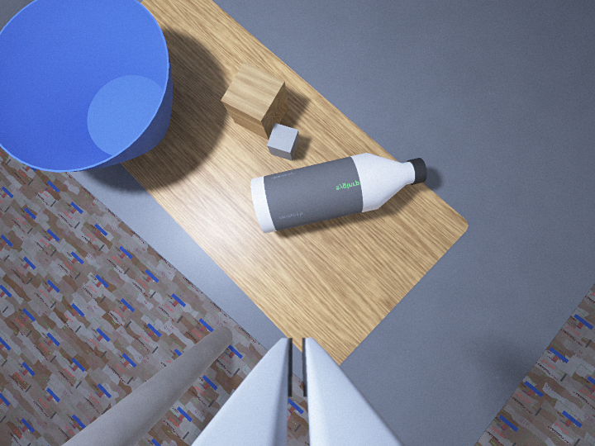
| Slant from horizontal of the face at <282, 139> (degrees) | 0 degrees |
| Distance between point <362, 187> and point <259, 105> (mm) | 157 millimetres |
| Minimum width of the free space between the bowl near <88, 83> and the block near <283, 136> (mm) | 121 millimetres |
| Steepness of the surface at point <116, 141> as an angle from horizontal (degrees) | 0 degrees |
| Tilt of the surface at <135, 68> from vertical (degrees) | 32 degrees |
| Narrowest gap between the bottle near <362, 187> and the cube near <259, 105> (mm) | 61 millimetres |
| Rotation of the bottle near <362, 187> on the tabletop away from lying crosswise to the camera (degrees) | 12 degrees |
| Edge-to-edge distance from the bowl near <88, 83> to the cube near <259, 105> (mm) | 55 millimetres |
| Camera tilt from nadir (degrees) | 7 degrees |
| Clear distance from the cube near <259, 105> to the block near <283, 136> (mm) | 6 millimetres |
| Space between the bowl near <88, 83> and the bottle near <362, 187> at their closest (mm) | 120 millimetres |
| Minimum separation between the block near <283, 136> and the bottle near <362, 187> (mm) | 25 millimetres |
